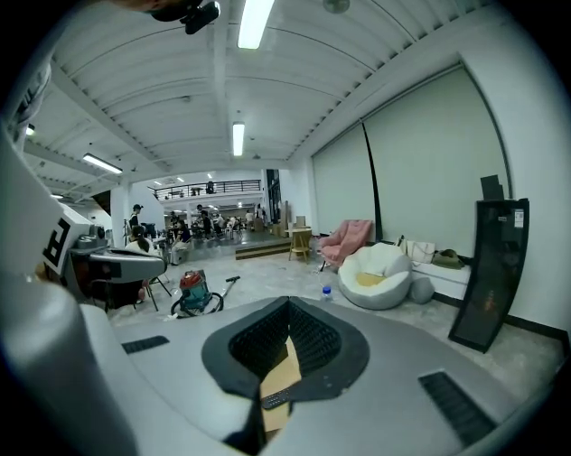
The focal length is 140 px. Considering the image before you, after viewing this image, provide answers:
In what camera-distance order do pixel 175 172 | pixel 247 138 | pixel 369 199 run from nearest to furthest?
1. pixel 369 199
2. pixel 247 138
3. pixel 175 172

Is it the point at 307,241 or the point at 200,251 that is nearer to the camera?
the point at 307,241

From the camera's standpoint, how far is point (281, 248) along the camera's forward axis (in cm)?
393.6

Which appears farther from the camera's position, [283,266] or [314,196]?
[314,196]

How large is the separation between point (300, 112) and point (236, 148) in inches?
57.10

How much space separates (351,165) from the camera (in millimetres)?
2259

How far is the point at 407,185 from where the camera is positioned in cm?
137.6

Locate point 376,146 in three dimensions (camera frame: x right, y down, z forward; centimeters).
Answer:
(138.9, -126.0, 169.1)

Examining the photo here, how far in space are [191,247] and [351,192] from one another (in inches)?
183.69

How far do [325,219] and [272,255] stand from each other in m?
1.679

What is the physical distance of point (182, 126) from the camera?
1.835m

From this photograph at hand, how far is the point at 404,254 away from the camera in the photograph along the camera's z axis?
127.8 cm

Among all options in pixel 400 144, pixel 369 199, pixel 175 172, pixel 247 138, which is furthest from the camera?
pixel 175 172

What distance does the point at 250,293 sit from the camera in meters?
1.796

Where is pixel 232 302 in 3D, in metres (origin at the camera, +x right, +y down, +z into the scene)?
(-0.684, 0.964, 1.573)

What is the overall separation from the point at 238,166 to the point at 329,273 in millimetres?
3739

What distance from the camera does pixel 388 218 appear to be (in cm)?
174.5

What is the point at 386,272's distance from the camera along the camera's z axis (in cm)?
136.4

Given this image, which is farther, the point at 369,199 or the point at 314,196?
the point at 314,196

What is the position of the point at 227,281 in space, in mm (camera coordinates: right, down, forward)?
(-1012, 921, 2185)

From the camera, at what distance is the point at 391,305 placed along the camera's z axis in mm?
1045

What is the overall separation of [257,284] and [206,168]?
353.4cm

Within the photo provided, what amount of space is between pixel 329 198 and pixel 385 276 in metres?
2.091
